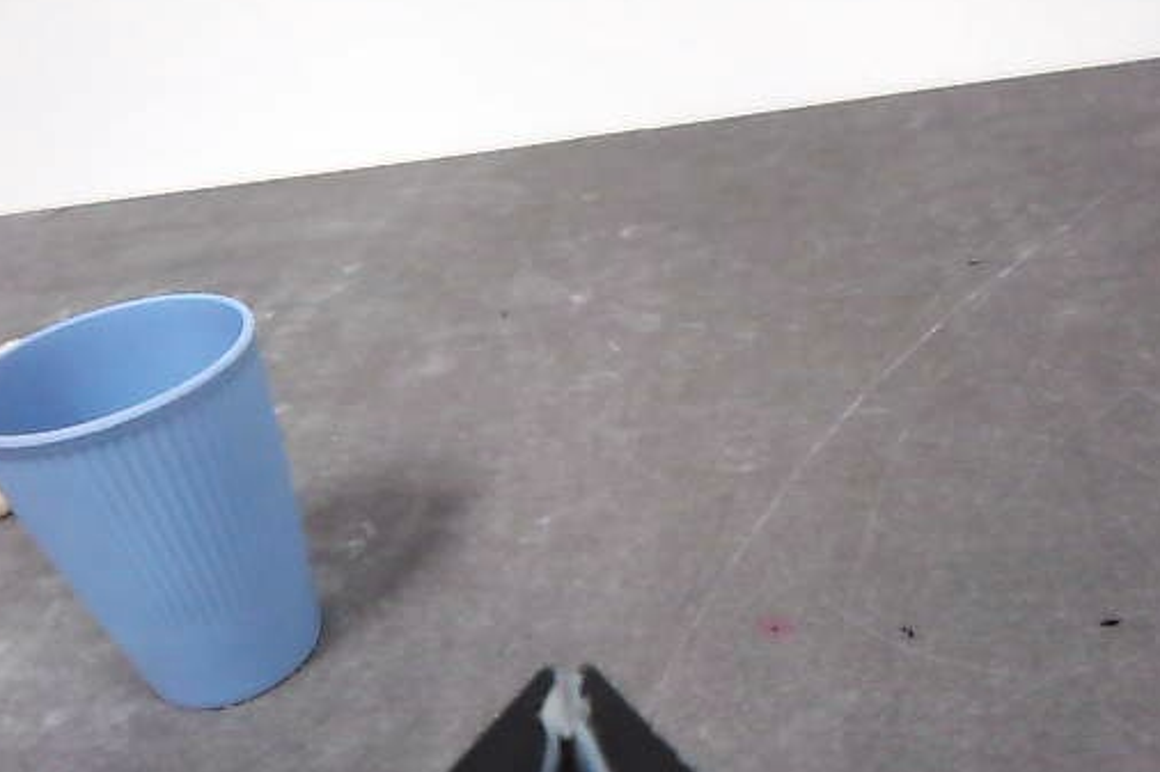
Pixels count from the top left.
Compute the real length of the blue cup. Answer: 12.0 cm
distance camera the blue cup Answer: 25.1 cm
